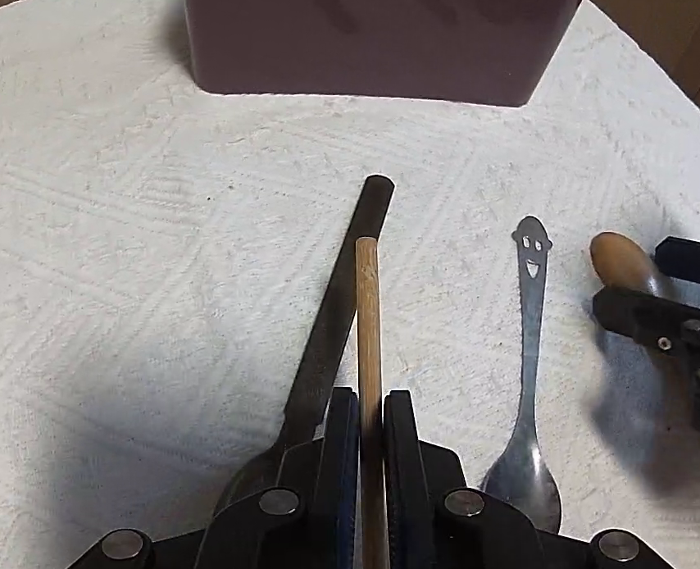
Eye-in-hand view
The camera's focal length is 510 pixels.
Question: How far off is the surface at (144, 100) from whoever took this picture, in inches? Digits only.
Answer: 8.4

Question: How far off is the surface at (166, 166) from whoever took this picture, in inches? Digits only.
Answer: 7.7

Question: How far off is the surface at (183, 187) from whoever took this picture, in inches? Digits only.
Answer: 7.5

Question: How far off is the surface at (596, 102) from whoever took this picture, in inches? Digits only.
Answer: 10.2

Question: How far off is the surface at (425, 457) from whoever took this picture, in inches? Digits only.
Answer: 3.9

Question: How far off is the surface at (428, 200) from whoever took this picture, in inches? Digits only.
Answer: 8.0

